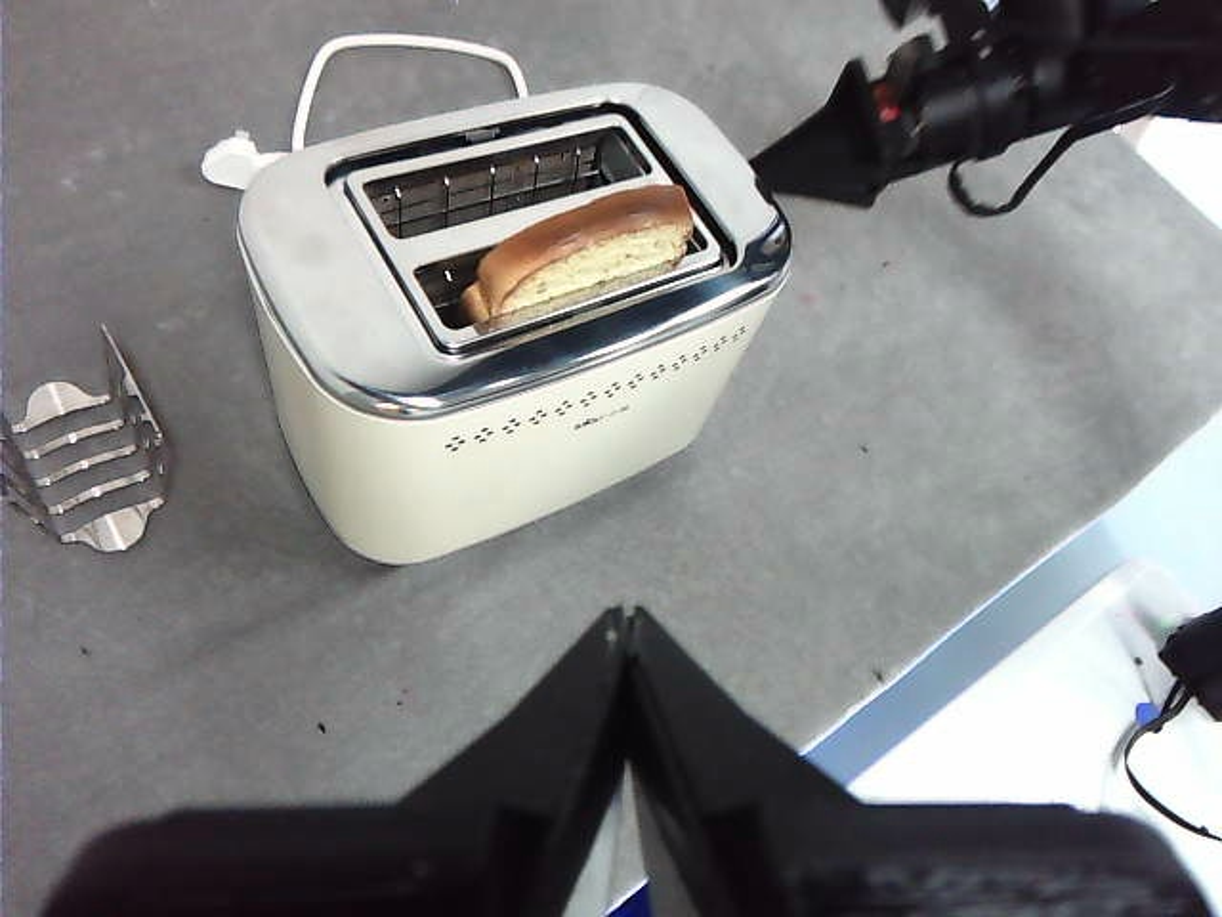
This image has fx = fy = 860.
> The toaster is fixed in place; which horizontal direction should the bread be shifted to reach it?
left
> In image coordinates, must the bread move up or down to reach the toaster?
down
